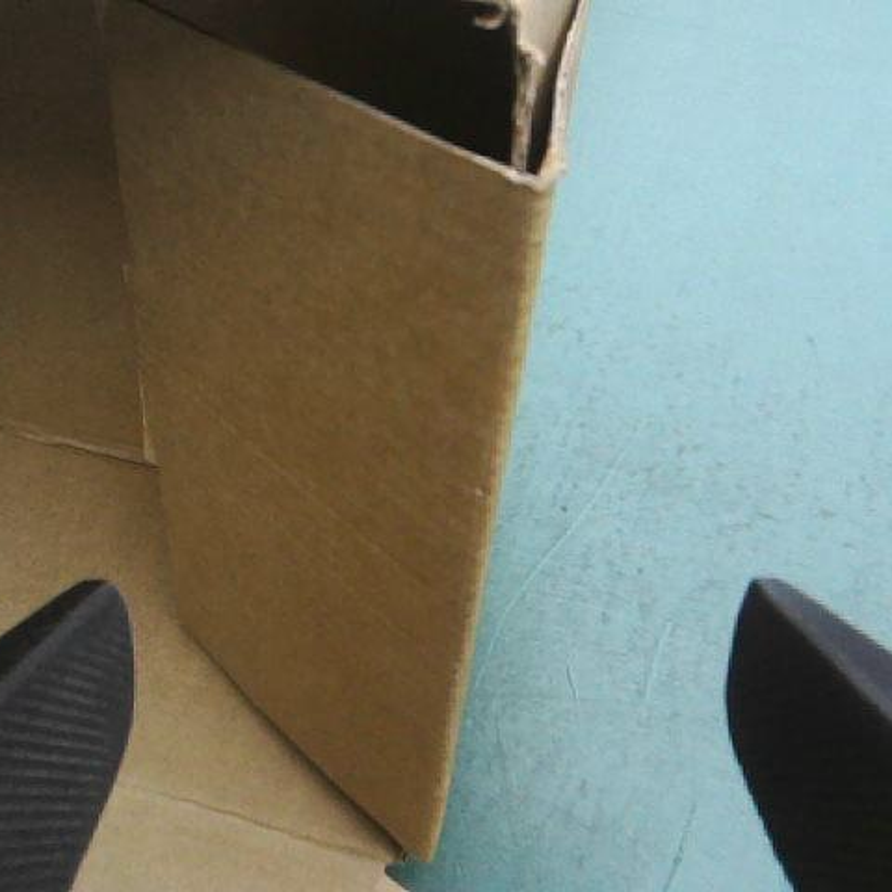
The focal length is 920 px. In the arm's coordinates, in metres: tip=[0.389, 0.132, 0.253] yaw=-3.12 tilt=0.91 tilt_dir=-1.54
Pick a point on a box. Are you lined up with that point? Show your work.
Box: at (179, 307)
Going straight down, the gripper lands at: (420, 775)
Offset right in the picture ≈ -0.051 m
Offset up in the picture ≈ 0.077 m
Picture right, in the arm's axes = (cos(yaw), sin(yaw)) = (cos(-3.12), sin(-3.12)) = (-1.000, -0.022)
Picture up, in the arm's axes = (-sin(yaw), cos(yaw)) = (0.022, -1.000)
Move = offset right × picture right + offset up × picture up = -0.051 × (-1.000, -0.022) + 0.077 × (0.022, -1.000) = (0.053, -0.076) m
Goal = tip + move = (0.389, 0.132) + (0.053, -0.076) = (0.442, 0.056) m
Distance to move = √(0.053² + (-0.076)²) = 0.093 m
Lined up (within 0.02 m)? 0.093 ≥ 0.02, so no
